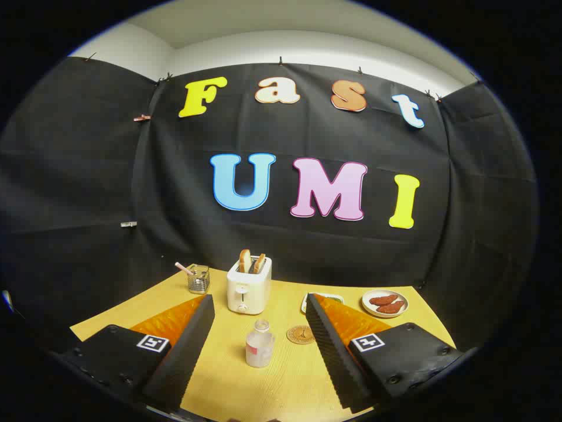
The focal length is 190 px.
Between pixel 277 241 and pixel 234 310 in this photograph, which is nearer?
pixel 234 310

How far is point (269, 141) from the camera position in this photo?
0.840 meters

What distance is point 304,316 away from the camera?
0.529 meters

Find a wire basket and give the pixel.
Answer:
[199,279]

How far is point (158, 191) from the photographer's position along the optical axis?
0.866 meters

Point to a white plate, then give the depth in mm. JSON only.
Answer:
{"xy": [384, 303], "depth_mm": 563}

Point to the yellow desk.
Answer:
(288, 381)

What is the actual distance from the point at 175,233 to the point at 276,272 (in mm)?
566

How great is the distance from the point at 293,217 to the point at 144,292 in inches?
28.35

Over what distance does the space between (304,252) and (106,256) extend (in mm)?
1011

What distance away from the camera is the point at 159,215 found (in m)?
0.873

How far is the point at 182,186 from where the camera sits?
2.761 ft

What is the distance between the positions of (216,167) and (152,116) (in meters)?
0.648

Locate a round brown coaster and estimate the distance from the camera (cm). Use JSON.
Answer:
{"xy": [301, 334], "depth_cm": 43.0}

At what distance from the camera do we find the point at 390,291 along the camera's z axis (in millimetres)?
640

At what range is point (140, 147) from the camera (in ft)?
2.739

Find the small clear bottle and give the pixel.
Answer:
(259,344)

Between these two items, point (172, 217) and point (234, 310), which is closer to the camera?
point (234, 310)

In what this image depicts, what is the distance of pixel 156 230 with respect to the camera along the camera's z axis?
863 mm

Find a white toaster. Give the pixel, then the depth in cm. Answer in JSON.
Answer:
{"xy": [249, 287], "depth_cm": 49.7}

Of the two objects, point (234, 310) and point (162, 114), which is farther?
point (162, 114)

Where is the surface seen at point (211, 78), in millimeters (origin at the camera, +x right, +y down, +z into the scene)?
(-389, -920, 824)

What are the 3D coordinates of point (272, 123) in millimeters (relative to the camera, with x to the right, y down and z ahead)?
(-32, -484, 835)
